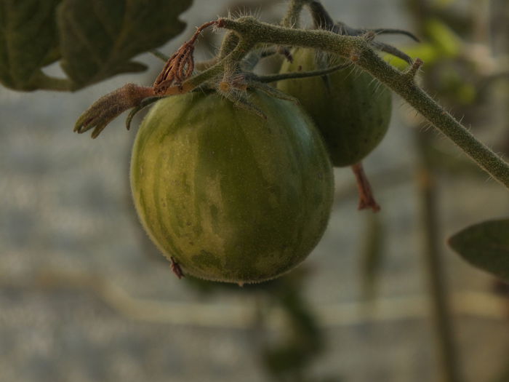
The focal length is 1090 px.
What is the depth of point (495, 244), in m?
0.246
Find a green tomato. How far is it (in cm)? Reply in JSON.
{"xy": [231, 185], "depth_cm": 21.7}
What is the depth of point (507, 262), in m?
0.246
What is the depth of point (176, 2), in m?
0.216
